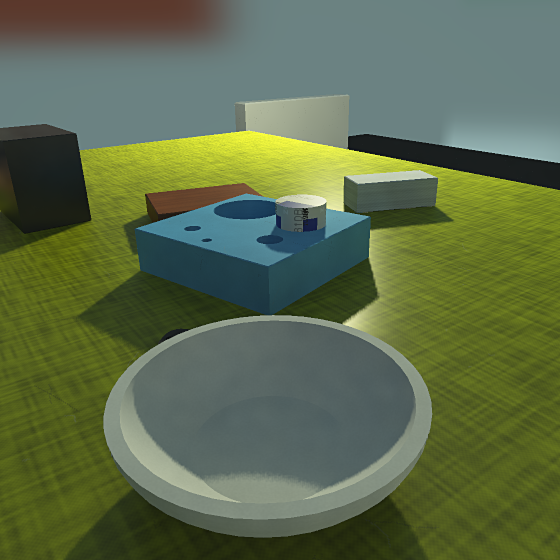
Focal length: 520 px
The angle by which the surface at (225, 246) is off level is 0 degrees.
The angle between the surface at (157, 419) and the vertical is 49 degrees.
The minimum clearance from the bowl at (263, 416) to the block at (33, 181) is 27 cm.
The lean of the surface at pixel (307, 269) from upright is 0 degrees.
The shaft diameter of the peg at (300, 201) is 3 cm.
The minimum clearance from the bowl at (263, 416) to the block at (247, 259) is 5 cm.
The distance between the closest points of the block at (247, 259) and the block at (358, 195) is 9 cm.
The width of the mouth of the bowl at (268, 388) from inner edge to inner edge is 10 cm.
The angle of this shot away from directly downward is 66 degrees.
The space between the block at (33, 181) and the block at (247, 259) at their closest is 13 cm.
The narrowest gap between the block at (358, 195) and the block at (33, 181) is 23 cm.
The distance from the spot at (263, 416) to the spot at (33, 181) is 32 cm.
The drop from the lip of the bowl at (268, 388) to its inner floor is 2 cm.
